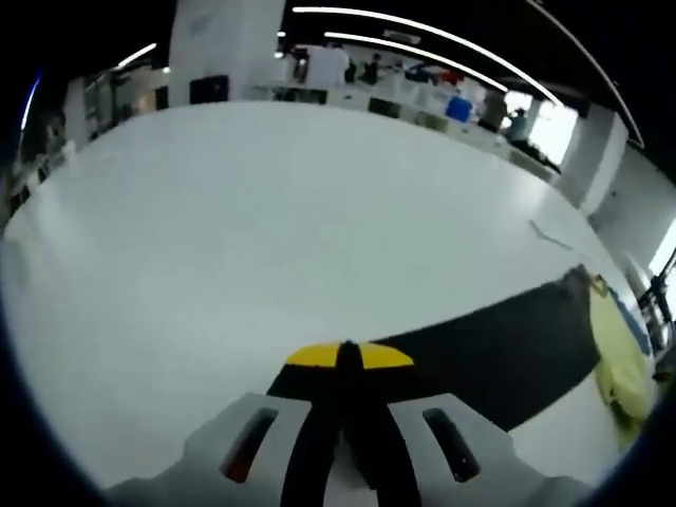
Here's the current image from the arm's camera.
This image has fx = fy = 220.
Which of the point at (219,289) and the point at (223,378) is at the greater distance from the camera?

the point at (219,289)

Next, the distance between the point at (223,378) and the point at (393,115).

461.4 cm

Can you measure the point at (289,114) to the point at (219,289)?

55.4 cm

